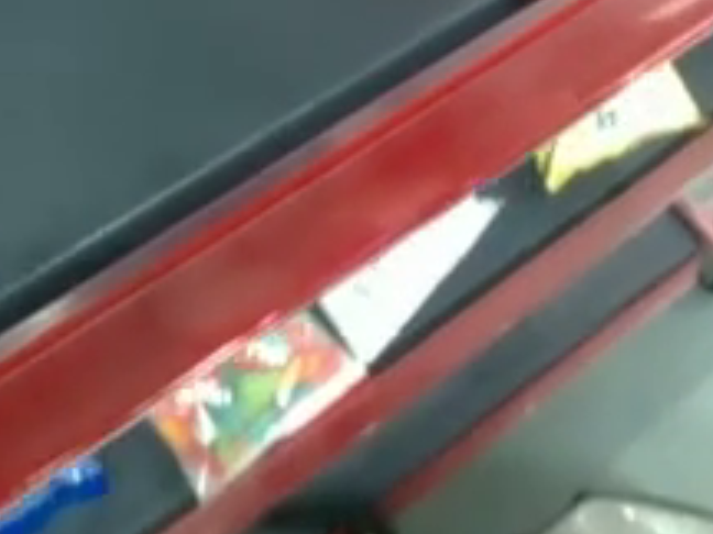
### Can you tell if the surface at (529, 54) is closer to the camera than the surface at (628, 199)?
yes

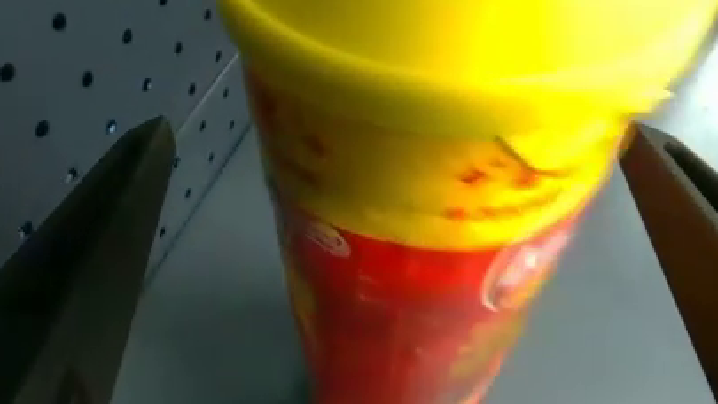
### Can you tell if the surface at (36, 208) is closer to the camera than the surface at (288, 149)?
no

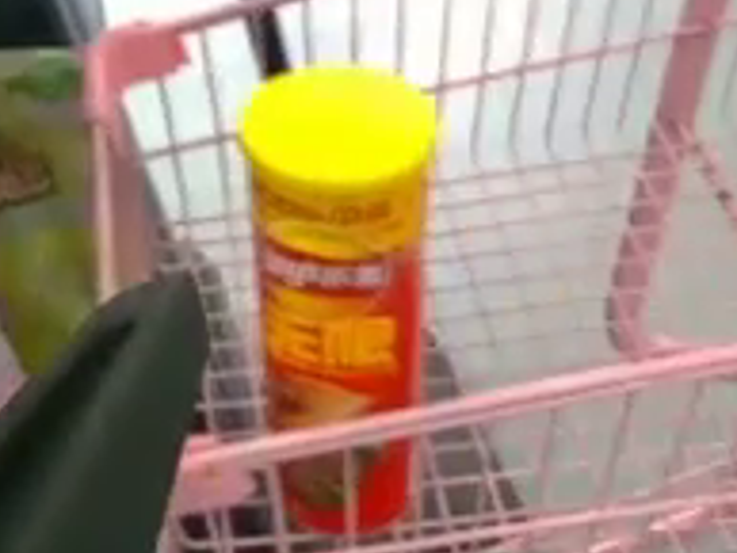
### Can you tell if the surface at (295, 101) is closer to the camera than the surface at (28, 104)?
yes

